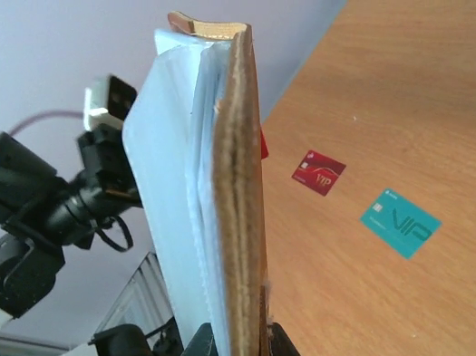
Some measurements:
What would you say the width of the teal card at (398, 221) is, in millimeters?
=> ~52 mm.
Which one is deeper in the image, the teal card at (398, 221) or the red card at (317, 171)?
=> The red card.
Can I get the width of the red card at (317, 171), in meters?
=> ~0.051 m.
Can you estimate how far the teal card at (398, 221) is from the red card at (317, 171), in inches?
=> ~6.2 in.
